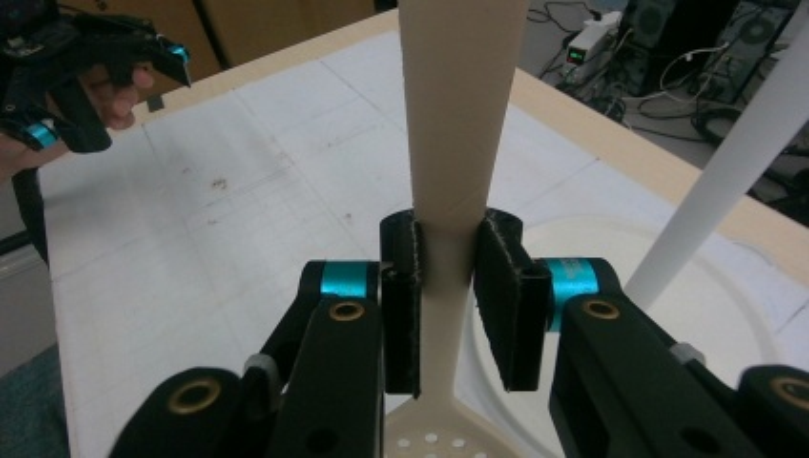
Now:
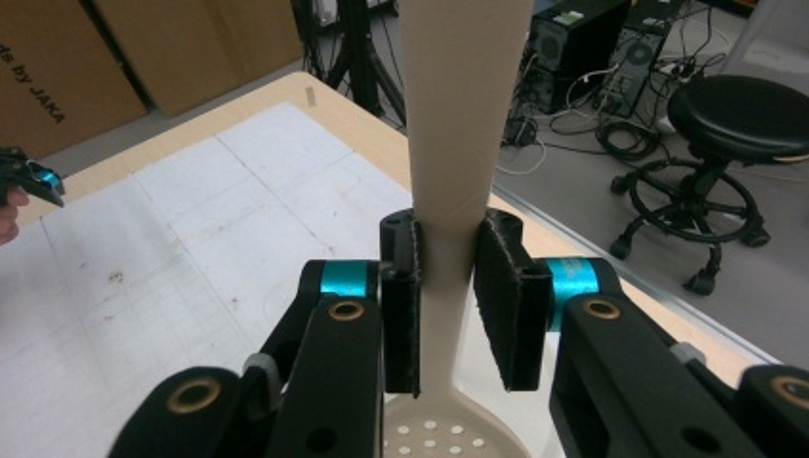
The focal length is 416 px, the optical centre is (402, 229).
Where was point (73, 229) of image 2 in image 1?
[174, 137]
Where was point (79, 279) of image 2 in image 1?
[181, 183]
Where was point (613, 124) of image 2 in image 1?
[712, 111]
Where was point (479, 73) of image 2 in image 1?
moved
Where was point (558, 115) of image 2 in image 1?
[648, 98]
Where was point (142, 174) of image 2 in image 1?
[243, 91]
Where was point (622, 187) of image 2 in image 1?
hidden
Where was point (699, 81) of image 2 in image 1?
out of view
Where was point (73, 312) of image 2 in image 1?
[176, 213]
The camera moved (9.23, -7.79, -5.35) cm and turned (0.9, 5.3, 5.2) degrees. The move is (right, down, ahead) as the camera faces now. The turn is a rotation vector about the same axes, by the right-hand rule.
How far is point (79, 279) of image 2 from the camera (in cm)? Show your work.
In image 1: (181, 183)
Lens distortion: small
Corrected for the turn = (181, 183) rotated by (-0.9, -5.3, -5.2) degrees = (126, 210)
Parallax in y = 210 − 279 = -69 px
Pixels from centre = 210 − 229 = -19 px
Depth = (focal length × move down − pixels from centre × move ahead) / parallax = (416 × (-7.79) − (-19) × (-5.35)) / (-69) = (-3240.64 − 101.65) / (-69) = -3342.29 / (-69) = 48.4 cm
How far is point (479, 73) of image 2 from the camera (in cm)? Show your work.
In image 1: it moved, so can't triangulate
Depth ≈ 6.9 cm
